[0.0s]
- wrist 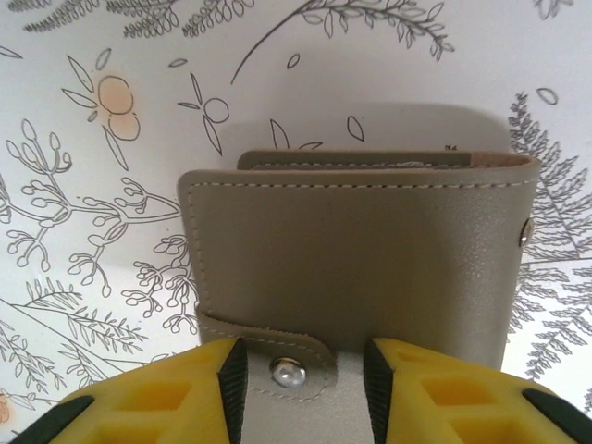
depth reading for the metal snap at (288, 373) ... 0.09 m.
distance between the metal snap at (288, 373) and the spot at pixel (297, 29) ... 0.08 m.
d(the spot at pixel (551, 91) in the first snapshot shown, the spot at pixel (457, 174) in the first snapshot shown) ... 0.04 m.
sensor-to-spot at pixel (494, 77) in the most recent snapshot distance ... 0.08 m.
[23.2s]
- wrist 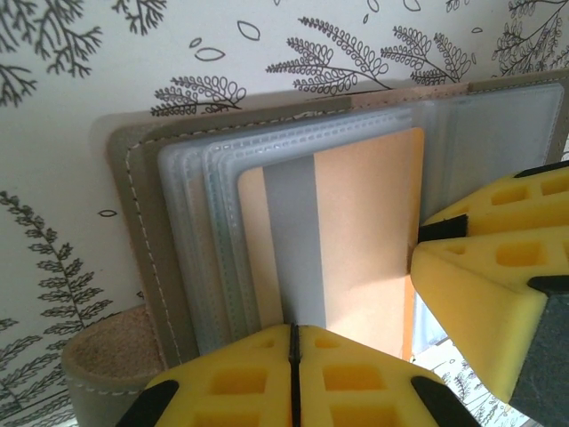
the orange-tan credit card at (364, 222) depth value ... 0.10 m.
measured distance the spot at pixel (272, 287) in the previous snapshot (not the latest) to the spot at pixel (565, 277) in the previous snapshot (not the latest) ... 0.08 m.
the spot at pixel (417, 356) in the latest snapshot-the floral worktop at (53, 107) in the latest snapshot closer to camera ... The floral worktop at (53, 107) in the latest snapshot.
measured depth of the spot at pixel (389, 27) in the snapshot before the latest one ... 0.08 m.
